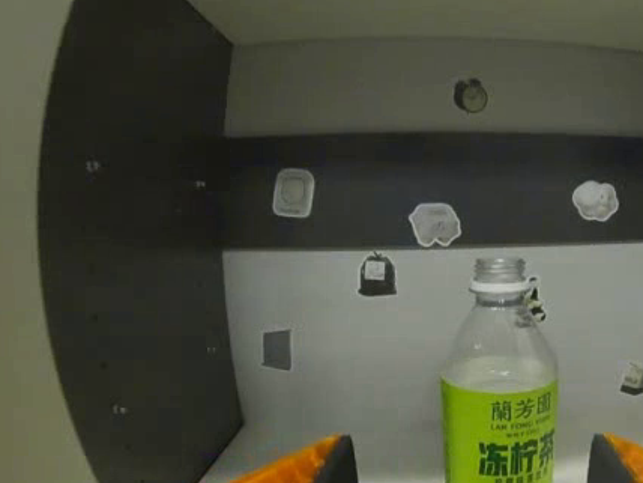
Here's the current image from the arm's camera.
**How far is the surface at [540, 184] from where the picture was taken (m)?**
That's 0.414 meters.

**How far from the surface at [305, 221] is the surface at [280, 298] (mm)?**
About 85 millimeters.

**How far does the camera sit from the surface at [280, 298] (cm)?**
It's roughly 45.6 centimeters from the lens.

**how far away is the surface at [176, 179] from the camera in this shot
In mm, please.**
It's roughly 366 millimeters from the lens.

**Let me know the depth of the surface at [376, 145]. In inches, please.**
Close to 17.2 inches.

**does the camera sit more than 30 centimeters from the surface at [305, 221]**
yes

